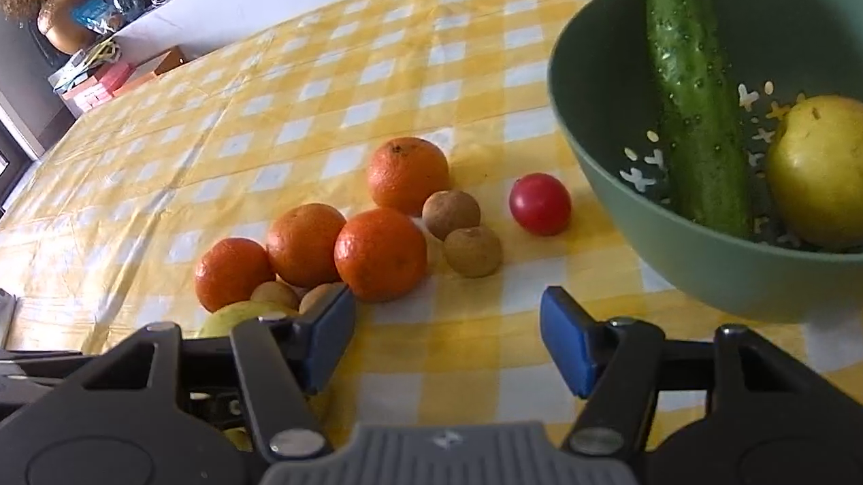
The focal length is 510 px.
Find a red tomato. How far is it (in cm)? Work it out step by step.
Position in the image: (538, 199)
Edge pixels: (539, 173), (539, 235)
Span in pixels = 235 − 173 = 62 px
Physical span ≈ 2.9 cm
Distance = focal length × physical span ÷ span in pixels = 510 × 2.9 ÷ 62 = 23.9 cm
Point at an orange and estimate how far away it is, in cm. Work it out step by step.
Position in the image: (379, 245)
Edge pixels: (367, 211), (396, 297)
Span in pixels = √((396 − 367)² + (297 − 211)²) = 91 px
Physical span ≈ 4.2 cm
Distance = focal length × physical span ÷ span in pixels = 510 × 4.2 ÷ 91 = 23.5 cm
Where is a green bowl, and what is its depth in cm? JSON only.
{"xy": [814, 28], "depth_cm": 21.6}
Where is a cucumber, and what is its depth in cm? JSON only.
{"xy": [700, 105], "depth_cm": 18.6}
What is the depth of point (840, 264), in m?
0.10
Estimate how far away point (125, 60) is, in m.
2.01
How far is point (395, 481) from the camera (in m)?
0.05
